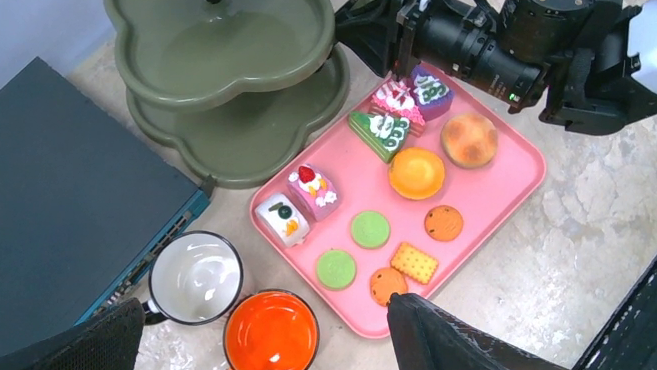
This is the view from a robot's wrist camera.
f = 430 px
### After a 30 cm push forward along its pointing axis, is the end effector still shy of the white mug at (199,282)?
No

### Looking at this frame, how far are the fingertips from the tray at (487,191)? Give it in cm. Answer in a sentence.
The gap is 43.0 cm.

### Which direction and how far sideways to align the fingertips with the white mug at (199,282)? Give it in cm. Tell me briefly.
Approximately 8.3 cm left.

